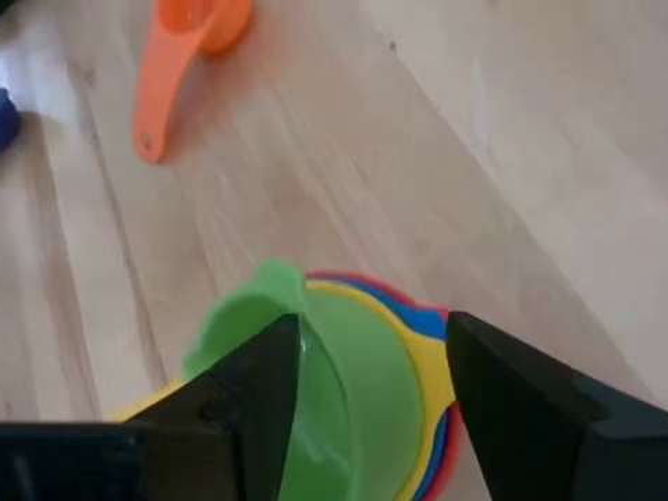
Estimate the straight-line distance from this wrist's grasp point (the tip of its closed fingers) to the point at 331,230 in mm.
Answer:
114

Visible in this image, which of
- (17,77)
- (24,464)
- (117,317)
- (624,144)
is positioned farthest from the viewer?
(17,77)

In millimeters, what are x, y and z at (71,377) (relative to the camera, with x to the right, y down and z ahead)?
(-153, 74, 258)

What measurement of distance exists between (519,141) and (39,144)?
32.8 cm

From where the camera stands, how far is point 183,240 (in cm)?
25.3

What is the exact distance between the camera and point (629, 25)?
19.2 centimetres

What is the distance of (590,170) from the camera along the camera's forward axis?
0.182 meters

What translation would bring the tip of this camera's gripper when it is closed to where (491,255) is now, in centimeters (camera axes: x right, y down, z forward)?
(5.6, -1.8, 7.9)

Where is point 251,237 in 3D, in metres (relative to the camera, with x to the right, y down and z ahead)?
(-0.043, -0.007, 0.236)

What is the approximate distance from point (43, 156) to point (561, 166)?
0.336 m

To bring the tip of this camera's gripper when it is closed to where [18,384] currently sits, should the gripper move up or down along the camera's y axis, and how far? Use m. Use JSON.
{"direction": "down", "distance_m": 0.063}

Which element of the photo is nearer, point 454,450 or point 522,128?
point 454,450

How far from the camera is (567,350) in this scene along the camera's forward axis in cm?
16.8

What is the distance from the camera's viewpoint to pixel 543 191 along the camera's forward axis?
7.36 inches

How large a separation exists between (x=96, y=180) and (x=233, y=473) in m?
0.287

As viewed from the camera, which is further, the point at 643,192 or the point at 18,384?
the point at 18,384

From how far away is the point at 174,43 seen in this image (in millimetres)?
259

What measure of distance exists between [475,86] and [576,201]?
0.233 ft

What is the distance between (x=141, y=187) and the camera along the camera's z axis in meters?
0.277

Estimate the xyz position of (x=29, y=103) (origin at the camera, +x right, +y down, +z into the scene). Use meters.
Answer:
(-0.238, -0.115, 0.349)

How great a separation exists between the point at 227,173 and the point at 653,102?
0.661ft

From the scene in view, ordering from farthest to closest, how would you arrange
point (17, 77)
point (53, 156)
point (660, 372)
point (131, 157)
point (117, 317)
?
point (17, 77) > point (53, 156) > point (131, 157) > point (117, 317) > point (660, 372)

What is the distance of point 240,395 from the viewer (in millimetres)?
65

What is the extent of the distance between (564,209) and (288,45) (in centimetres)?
17.6

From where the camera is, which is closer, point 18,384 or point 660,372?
point 660,372

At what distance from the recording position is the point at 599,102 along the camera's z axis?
0.617ft

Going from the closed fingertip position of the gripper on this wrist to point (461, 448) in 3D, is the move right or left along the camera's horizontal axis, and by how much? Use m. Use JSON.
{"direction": "right", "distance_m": 0.040}
